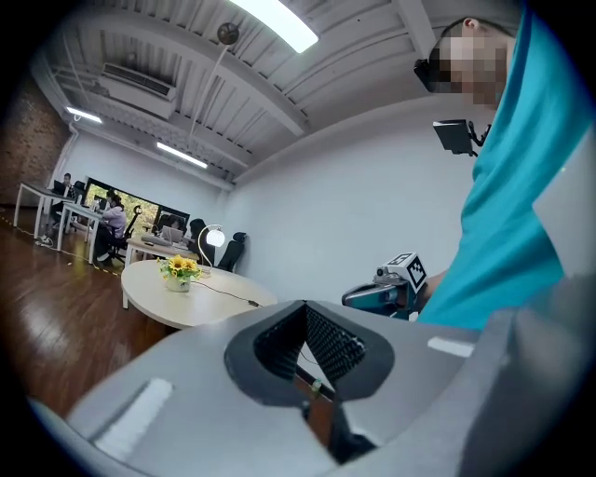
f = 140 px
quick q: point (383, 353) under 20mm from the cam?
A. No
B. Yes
A.
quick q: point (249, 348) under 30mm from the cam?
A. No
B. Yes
A.
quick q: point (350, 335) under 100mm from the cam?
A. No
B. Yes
B.
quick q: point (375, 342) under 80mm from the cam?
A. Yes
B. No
A.
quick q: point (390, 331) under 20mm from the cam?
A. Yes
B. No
B.
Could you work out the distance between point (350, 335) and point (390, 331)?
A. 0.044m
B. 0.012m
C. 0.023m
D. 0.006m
C.
